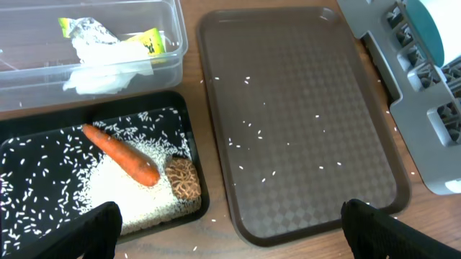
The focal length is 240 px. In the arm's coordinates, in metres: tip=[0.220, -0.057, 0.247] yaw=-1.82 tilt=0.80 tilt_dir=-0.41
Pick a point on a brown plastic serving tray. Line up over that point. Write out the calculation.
Brown plastic serving tray: at (310, 157)
Going straight down, the gripper lands at: (202, 211)
Error right in the image ≈ 0.170 m
Error up in the image ≈ 0.082 m
Image right, in the arm's axes = (cos(yaw), sin(yaw)) = (cos(-1.82), sin(-1.82)) = (-0.247, -0.969)
Image up, in the arm's axes = (-sin(yaw), cos(yaw)) = (0.969, -0.247)
Move = error right × image right + error up × image up = 0.170 × (-0.247, -0.969) + 0.082 × (0.969, -0.247) = (0.037, -0.185) m
New position = tip + move = (0.220, -0.057) + (0.037, -0.185) = (0.257, -0.242) m
Distance to move = √(0.037² + (-0.185)²) = 0.189 m
Lined up to begin with (within 0.02 m)? 0.189 ≥ 0.02, so no
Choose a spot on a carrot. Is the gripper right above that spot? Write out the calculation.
Carrot: at (142, 172)
Going straight down, the gripper lands at: (202, 211)
Error right in the image ≈ -0.081 m
Error up in the image ≈ 0.047 m
Image right, in the arm's axes = (cos(yaw), sin(yaw)) = (cos(-1.82), sin(-1.82)) = (-0.247, -0.969)
Image up, in the arm's axes = (-sin(yaw), cos(yaw)) = (0.969, -0.247)
Move = error right × image right + error up × image up = -0.081 × (-0.247, -0.969) + 0.047 × (0.969, -0.247) = (0.066, 0.067) m
New position = tip + move = (0.220, -0.057) + (0.066, 0.067) = (0.286, 0.010) m
Distance to move = √(0.066² + 0.067²) = 0.094 m
Lined up (within 0.02 m)? 0.094 ≥ 0.02, so no
